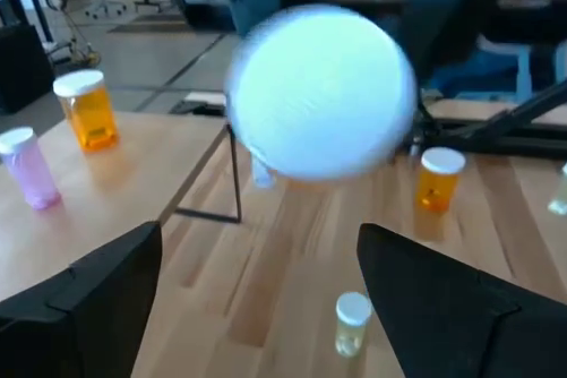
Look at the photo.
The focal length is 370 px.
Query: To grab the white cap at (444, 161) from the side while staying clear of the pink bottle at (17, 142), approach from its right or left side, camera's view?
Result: right
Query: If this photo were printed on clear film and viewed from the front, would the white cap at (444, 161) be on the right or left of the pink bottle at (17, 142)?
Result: right
